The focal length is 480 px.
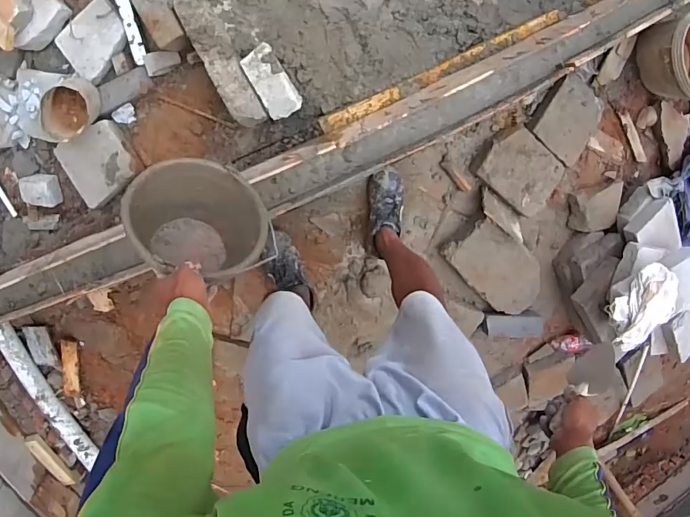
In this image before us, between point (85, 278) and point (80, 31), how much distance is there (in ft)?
2.24

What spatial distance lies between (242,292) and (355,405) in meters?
0.78

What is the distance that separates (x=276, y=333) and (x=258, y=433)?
17.9 centimetres

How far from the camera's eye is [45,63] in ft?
3.70

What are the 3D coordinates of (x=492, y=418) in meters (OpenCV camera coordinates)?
(0.213, 0.246, 0.648)

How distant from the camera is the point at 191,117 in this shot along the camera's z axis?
121.1 centimetres

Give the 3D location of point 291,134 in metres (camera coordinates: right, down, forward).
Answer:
(-0.141, -0.326, 1.211)

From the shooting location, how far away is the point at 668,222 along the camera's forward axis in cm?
132.7

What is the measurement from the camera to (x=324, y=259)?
1372 millimetres

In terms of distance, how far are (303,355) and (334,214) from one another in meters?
0.65

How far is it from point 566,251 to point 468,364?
91.5cm

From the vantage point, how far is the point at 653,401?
6.347 feet

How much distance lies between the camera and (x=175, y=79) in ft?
3.83

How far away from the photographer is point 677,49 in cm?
102.6

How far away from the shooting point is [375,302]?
1.40 metres

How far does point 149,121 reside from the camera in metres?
1.21

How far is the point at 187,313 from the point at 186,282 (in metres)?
0.09

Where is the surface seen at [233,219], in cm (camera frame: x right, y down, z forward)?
(-20.7, -7.0, 86.9)
